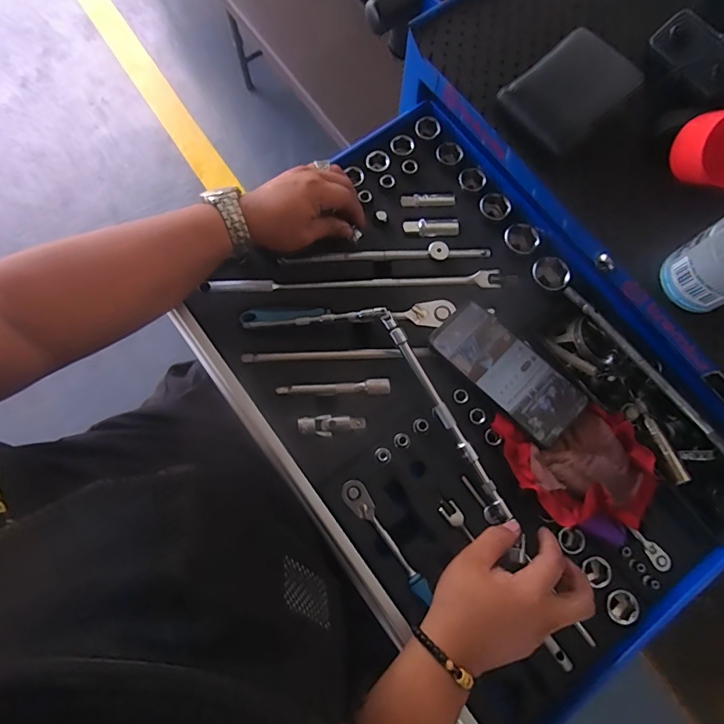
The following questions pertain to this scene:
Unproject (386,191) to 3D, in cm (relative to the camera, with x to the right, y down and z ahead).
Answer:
(2.9, -20.2, 52.8)

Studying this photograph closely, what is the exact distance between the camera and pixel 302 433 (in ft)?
1.533

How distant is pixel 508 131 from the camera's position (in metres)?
0.458

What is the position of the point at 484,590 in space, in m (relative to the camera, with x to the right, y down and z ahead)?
(0.098, 0.183, 0.357)

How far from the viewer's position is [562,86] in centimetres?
43.9

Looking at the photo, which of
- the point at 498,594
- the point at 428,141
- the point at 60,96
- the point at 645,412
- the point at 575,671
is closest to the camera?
the point at 498,594

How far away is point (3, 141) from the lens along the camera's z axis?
1.587 metres

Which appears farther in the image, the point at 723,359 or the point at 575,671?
the point at 723,359

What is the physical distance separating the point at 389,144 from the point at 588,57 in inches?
8.53

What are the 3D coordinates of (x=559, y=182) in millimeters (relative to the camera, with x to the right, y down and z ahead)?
(207, -189, 467)

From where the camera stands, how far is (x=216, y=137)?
5.430 ft

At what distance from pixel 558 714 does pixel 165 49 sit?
7.108 ft

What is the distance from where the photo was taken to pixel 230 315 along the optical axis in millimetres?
492

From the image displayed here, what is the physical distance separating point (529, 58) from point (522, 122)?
0.093 metres

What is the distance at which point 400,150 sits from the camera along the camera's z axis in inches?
21.26

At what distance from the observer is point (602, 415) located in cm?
46.2

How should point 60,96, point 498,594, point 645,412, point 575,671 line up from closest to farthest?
point 498,594 < point 575,671 < point 645,412 < point 60,96

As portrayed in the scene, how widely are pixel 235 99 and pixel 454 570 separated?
175.3cm

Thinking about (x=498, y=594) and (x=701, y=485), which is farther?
(x=701, y=485)

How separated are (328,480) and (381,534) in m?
0.076

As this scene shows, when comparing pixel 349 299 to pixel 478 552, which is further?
pixel 349 299

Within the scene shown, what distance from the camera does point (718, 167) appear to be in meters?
0.412

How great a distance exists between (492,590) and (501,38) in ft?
1.804
